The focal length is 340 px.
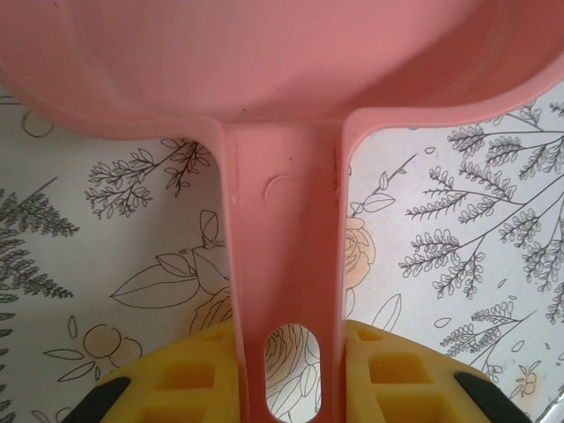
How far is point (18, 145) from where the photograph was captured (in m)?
0.097

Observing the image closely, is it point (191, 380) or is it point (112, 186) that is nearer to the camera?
point (191, 380)

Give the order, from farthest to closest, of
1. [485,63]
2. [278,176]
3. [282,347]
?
[282,347], [485,63], [278,176]

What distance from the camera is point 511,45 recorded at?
3.30 inches

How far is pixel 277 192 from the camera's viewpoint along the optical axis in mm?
68

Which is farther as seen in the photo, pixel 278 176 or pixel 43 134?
pixel 43 134

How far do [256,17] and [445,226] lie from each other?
0.095 meters

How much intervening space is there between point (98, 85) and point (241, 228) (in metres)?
0.056

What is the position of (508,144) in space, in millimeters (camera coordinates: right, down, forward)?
(86, -26, 131)

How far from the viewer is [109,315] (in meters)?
0.104

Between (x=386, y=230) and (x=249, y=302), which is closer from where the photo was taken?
(x=249, y=302)

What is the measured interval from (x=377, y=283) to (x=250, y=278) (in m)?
0.066

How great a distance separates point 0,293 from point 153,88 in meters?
0.073

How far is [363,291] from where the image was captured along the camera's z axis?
0.121 meters

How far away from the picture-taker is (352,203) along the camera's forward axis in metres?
0.119

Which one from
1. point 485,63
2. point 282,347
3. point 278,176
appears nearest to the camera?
point 278,176

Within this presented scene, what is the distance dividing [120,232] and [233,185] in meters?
0.056

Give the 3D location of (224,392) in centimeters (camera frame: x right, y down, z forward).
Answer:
(-1.1, 3.3, 6.2)

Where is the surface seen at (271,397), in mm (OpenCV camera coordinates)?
(-4, 63, 116)

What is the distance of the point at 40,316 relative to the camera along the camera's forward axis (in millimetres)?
100

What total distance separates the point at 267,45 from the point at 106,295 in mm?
87

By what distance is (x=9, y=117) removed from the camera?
0.096 metres

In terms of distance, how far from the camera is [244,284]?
0.232 ft
